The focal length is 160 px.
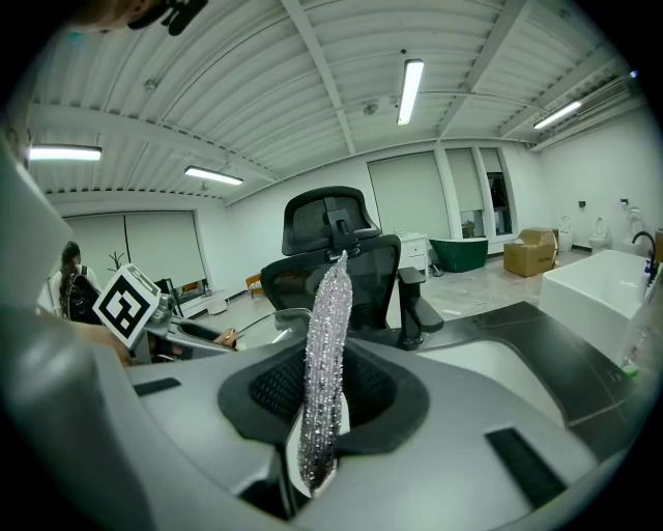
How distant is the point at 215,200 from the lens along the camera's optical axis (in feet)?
11.78

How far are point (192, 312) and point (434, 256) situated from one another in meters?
5.27

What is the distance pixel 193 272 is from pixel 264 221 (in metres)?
2.27

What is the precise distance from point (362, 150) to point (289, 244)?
334.9 cm

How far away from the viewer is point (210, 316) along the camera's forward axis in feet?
9.01

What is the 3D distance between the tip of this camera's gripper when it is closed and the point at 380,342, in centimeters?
33.3

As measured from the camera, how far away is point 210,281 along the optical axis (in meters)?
3.47

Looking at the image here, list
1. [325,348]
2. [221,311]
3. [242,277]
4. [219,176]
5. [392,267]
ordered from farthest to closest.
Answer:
[242,277], [221,311], [219,176], [392,267], [325,348]

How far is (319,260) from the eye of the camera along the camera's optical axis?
45.6 centimetres

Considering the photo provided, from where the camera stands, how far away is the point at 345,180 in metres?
3.21

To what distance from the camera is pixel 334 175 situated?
3.24 m

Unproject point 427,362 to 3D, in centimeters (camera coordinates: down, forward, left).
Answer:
(4.9, 6.1, -4.7)

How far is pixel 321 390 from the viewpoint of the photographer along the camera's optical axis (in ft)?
0.25

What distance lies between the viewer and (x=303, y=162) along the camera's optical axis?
3.19 metres

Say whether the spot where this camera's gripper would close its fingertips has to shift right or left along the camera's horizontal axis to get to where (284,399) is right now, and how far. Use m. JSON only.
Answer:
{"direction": "left", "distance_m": 0.018}

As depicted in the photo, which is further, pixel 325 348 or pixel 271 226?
pixel 271 226

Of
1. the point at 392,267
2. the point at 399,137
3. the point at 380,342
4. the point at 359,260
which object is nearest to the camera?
the point at 380,342

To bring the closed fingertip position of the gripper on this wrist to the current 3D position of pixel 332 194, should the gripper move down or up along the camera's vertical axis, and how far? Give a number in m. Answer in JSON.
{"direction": "up", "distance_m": 0.261}

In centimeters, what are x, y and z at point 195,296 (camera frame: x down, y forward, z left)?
(84.0, 312.3, 334.3)

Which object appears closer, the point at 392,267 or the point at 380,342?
the point at 380,342

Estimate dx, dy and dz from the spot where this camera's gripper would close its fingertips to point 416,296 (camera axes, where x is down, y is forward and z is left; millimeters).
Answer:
(20, 201, -193)

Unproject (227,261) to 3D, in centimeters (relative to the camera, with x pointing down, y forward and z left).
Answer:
(-0.8, 388.7, 285.3)

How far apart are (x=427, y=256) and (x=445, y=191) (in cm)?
153.5

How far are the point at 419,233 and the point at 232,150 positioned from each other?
3.76m

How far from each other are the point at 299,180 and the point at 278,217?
1035mm

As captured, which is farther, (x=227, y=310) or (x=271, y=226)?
(x=271, y=226)

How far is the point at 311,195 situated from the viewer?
45.1 cm
